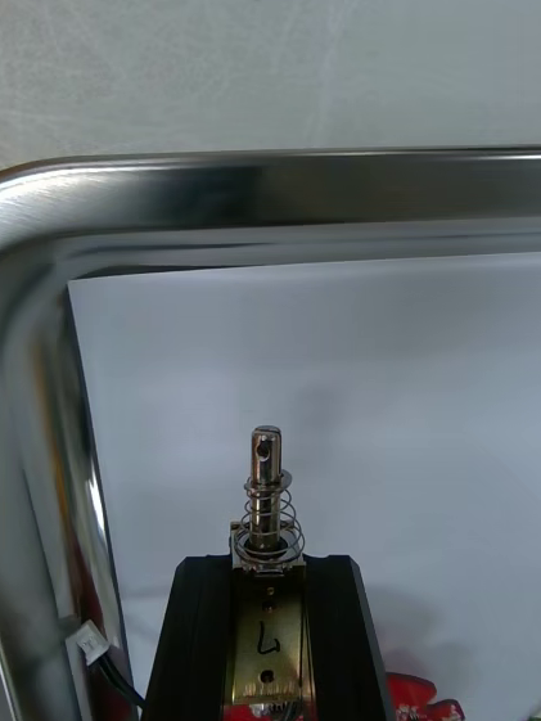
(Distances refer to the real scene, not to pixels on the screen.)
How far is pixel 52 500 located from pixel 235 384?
1.95 inches

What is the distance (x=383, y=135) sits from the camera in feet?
0.357

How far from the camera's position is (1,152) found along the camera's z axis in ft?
0.326

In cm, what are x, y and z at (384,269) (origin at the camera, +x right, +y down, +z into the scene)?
(2.7, -2.1, 11.7)

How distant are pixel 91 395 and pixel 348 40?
0.314 feet

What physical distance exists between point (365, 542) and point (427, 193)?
0.098 metres

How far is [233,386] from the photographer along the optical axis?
121mm

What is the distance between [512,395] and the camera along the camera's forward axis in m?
0.134

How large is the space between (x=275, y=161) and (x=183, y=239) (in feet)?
0.066

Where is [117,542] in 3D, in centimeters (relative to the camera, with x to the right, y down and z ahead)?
(-3.9, 4.7, 13.1)

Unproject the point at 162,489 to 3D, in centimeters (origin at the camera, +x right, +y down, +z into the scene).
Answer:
(-2.7, 3.2, 12.8)

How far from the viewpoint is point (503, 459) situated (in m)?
0.140

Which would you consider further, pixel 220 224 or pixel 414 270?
pixel 414 270

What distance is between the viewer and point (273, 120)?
10.5 cm

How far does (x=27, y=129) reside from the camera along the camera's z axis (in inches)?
3.88

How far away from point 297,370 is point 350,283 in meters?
0.024

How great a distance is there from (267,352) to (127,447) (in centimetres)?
4.1

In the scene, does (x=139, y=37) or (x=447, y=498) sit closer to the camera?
(x=139, y=37)

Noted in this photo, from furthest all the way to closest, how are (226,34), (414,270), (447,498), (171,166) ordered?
(447,498), (414,270), (226,34), (171,166)

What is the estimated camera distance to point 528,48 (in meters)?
0.107

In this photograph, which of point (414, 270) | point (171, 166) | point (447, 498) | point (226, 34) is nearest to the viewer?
point (171, 166)

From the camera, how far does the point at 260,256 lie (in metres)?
0.110

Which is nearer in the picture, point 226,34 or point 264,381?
point 226,34
